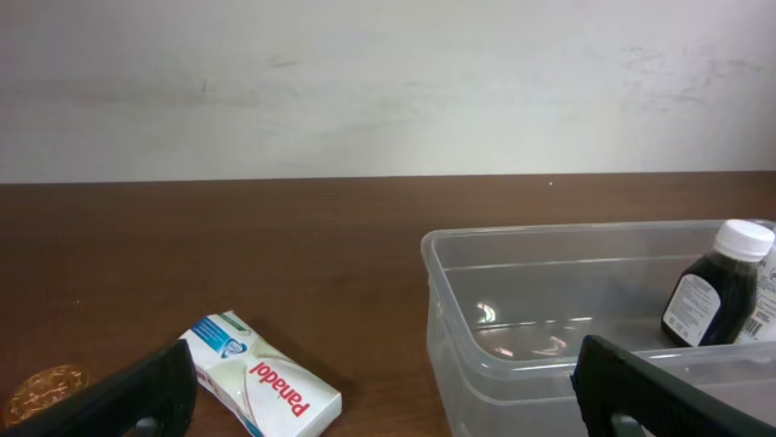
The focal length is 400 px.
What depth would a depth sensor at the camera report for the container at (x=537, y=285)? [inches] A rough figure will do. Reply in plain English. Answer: The depth is 13 in.
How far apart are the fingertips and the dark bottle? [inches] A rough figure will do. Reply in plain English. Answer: The fingertips are 13 in from the dark bottle.
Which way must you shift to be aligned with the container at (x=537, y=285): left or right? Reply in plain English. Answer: The answer is right.
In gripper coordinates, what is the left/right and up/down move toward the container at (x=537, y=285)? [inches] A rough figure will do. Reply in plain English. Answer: Go 5 in right and 5 in down.
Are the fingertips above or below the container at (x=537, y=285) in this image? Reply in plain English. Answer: In the image, the fingertips are below the container at (x=537, y=285).
